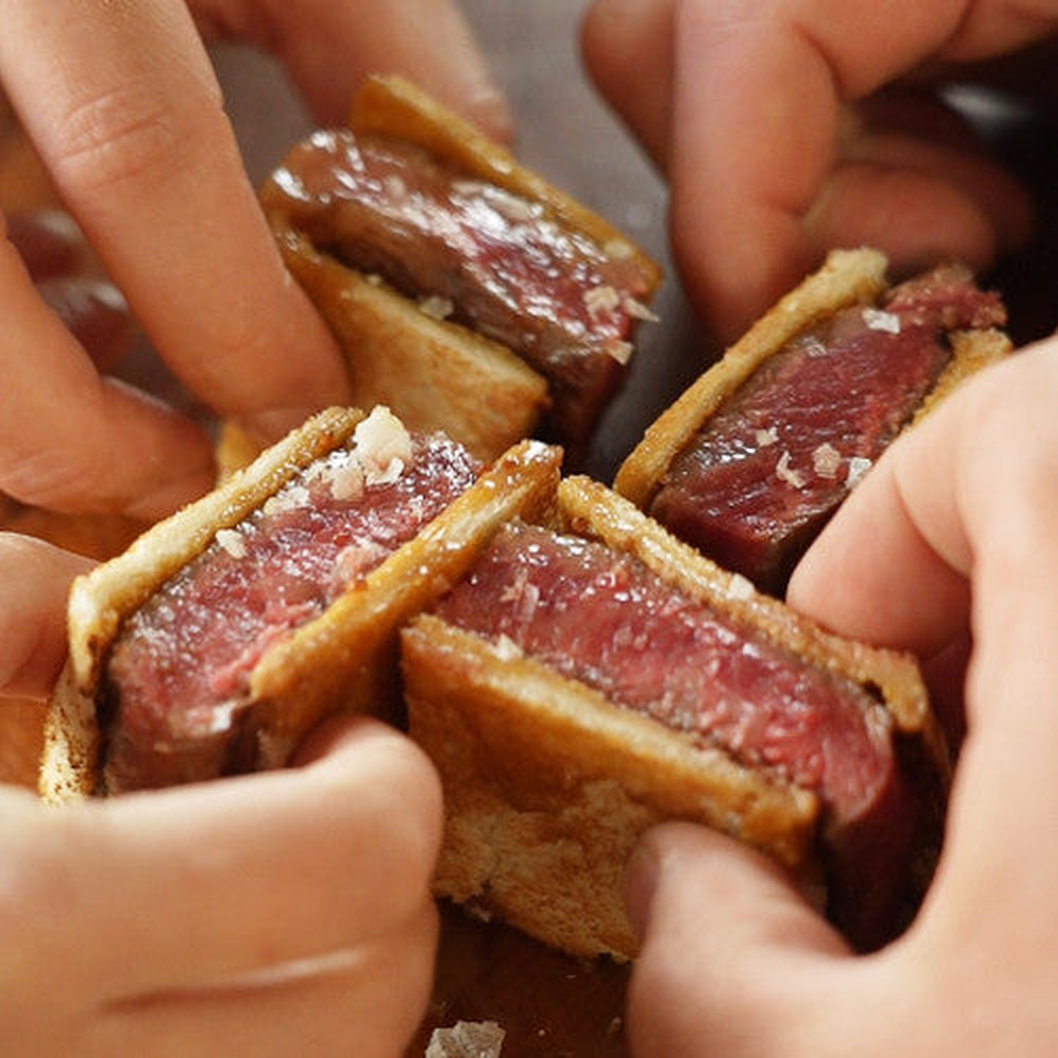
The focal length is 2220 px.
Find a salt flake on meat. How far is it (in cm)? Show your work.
Location: (381, 447)
Opposite edges: (379, 407), (384, 483)
Size in the image = √((384 − 379)² + (483 − 407)²) = 76 px
Real size ≈ 1.0 cm
Depth = focal length × real size ÷ size in the image = 2220 × 1.0 ÷ 76 = 29.2 cm
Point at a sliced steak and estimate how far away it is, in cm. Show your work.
Location: (705, 690)
Opposite edges: (489, 546), (913, 830)
Size in the image = √((913 − 489)² + (830 − 546)²) = 510 px
Real size ≈ 6.2 cm
Depth = focal length × real size ÷ size in the image = 2220 × 6.2 ÷ 510 = 27.0 cm
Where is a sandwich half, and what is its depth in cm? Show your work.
Location: (661, 728)
Opposite edges: (403, 657), (940, 809)
Size in the image = √((940 − 403)² + (809 − 657)²) = 558 px
Real size ≈ 6.8 cm
Depth = focal length × real size ÷ size in the image = 2220 × 6.8 ÷ 558 = 27.1 cm
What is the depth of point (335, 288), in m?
0.343
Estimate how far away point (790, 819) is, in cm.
25.7
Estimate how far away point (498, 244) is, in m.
0.347
